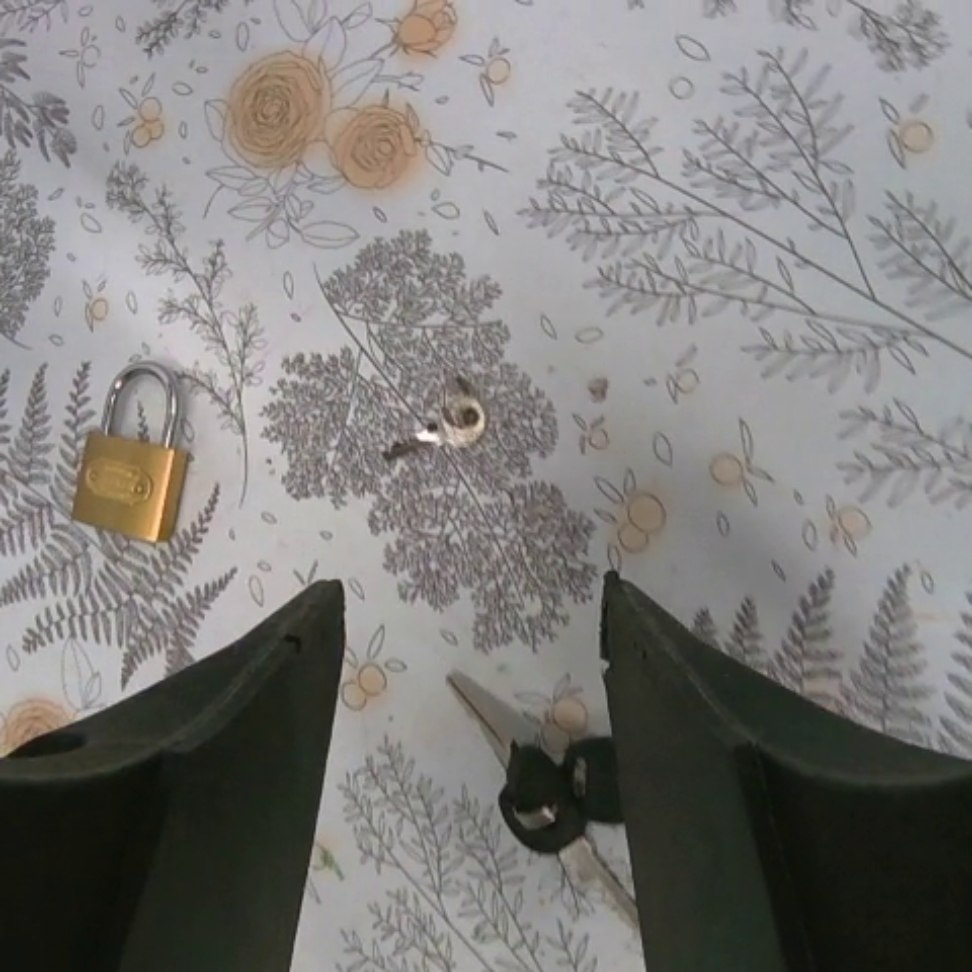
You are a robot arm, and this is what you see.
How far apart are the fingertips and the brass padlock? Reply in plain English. That's about 158 mm.
